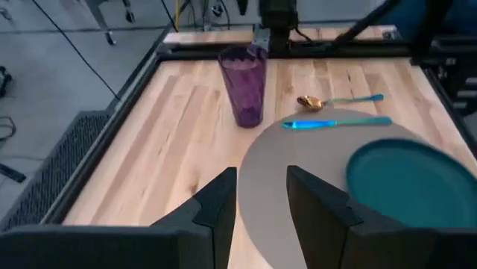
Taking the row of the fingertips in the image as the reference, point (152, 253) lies below it.
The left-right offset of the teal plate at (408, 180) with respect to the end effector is 27.5 centimetres right.
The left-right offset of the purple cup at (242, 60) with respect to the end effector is 0.8 centimetres left.
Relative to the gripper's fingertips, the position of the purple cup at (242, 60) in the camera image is higher.
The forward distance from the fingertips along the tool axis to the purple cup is 39.2 centimetres.
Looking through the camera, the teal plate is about 40.8 centimetres away.
